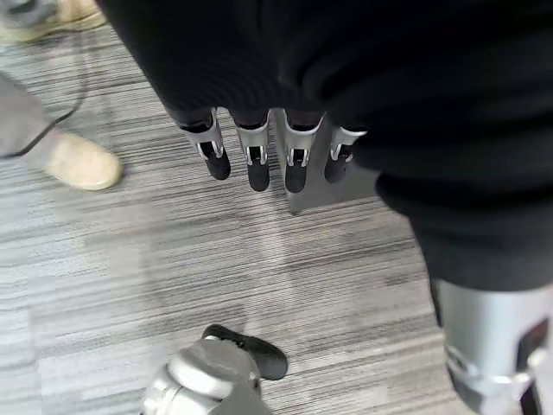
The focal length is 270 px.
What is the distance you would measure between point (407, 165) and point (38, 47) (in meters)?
0.930

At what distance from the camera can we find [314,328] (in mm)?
606

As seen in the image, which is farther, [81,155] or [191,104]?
[81,155]

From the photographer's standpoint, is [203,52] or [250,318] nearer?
[203,52]

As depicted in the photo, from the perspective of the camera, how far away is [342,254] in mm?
624

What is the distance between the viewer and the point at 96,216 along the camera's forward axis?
607 mm

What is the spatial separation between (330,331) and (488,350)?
563mm

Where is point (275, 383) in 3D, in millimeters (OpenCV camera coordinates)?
(-16, 348, 593)

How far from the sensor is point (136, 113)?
63.5 centimetres

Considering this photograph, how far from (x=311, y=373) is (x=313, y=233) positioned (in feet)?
1.009

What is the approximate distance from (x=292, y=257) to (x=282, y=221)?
85 mm

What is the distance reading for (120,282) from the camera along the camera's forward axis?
1.960 feet

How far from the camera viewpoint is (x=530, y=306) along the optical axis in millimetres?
61

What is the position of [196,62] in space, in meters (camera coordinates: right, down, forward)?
(-0.021, -0.040, 0.068)

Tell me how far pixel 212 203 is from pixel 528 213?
0.613 m

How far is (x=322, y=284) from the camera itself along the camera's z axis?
2.022 ft

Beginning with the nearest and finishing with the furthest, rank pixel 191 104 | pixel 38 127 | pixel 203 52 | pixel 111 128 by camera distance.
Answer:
pixel 203 52 → pixel 191 104 → pixel 38 127 → pixel 111 128

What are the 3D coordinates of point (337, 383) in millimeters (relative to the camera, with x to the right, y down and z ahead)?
(120, 349, 596)

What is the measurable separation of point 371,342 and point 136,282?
0.535 m

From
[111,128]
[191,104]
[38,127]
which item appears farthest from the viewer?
[111,128]

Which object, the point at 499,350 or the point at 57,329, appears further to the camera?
the point at 57,329

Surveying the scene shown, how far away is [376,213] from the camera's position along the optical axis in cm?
63.6

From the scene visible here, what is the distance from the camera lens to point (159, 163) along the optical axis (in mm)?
626
